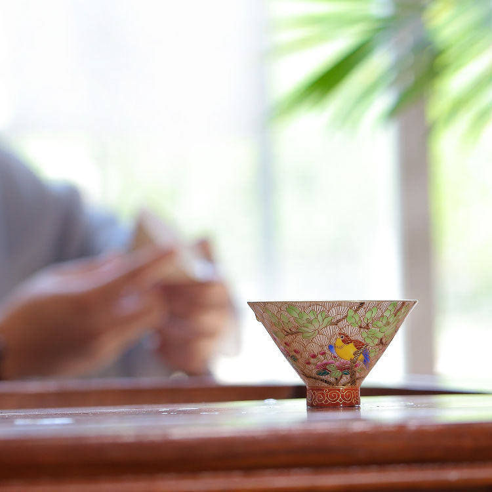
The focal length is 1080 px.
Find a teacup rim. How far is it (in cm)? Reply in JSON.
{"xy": [334, 300], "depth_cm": 49.6}
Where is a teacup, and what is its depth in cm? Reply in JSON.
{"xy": [332, 341], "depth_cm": 50.7}
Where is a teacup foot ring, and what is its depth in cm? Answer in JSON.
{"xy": [332, 396], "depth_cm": 51.0}
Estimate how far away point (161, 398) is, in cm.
72.5
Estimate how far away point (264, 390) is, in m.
0.716
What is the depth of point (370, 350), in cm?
51.4
